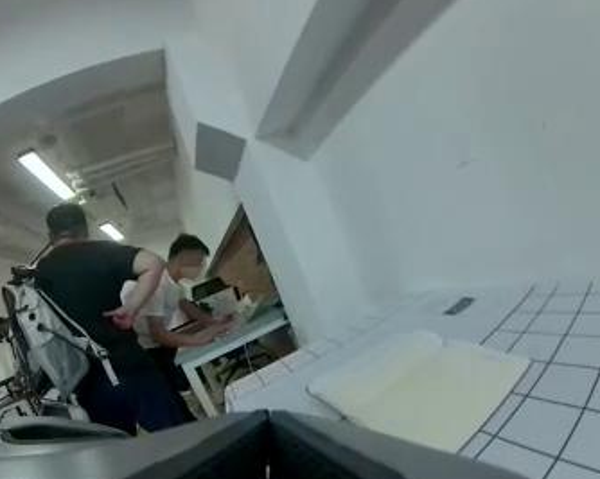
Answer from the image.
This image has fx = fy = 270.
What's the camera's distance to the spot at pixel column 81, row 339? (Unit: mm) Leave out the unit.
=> 733
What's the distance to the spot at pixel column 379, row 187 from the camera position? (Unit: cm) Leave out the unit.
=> 79.2
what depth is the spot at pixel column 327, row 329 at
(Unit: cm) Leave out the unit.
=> 97.4
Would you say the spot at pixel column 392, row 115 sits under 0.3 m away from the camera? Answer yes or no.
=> no
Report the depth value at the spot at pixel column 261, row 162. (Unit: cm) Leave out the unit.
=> 101.7
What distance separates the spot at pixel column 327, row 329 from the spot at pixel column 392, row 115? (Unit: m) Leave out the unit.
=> 0.731
